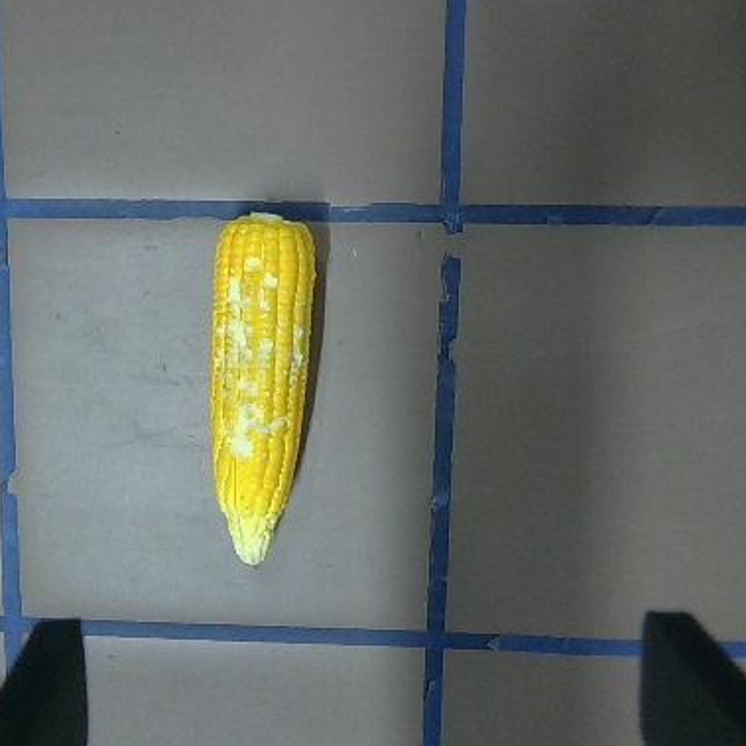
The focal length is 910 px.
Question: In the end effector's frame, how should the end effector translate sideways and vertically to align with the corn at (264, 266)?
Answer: Shift 22 mm left and 49 mm up.

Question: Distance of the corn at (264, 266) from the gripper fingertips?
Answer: Something like 285 mm.

